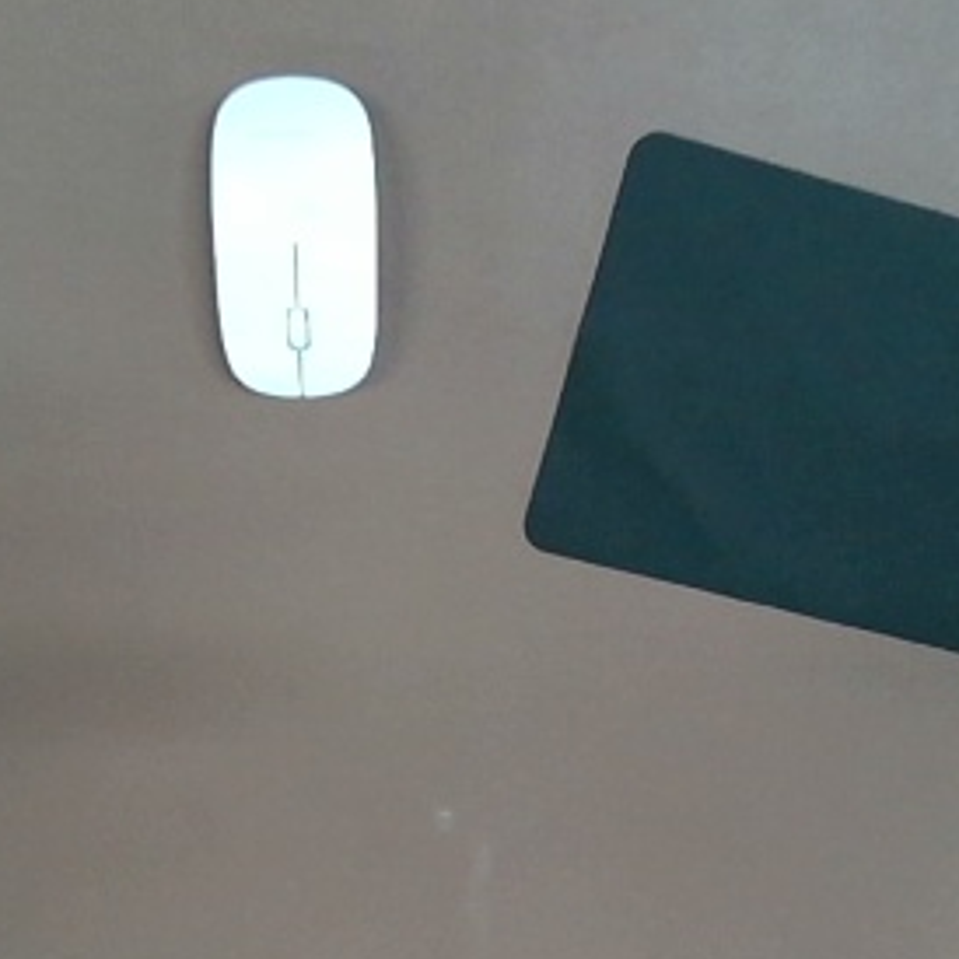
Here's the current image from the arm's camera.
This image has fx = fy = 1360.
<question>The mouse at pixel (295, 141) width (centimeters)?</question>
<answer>Approx. 5.8 centimeters</answer>
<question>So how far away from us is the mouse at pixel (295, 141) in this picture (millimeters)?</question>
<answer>Approx. 483 millimeters</answer>
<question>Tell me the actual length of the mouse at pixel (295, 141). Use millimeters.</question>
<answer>Approx. 114 millimeters</answer>
